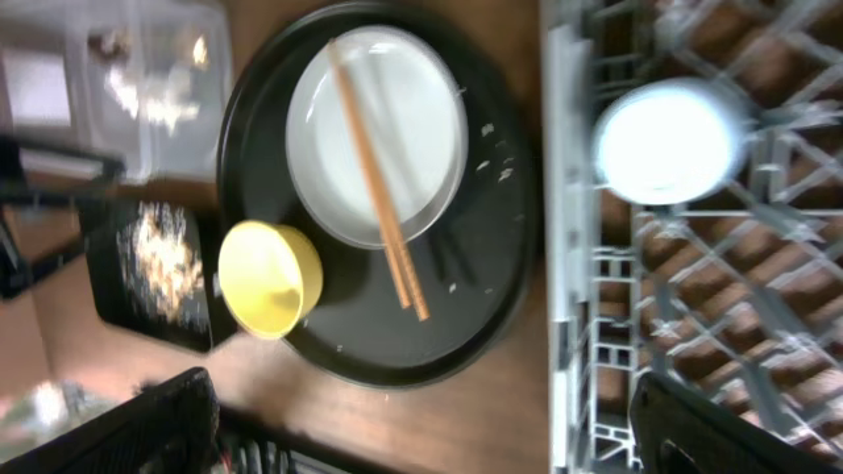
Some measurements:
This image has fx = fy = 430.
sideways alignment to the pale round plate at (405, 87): 0.013 m left
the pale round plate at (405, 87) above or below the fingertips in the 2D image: above
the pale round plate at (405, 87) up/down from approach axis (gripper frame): 0.035 m up
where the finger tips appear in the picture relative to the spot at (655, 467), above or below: above
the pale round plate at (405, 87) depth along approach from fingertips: 0.315 m
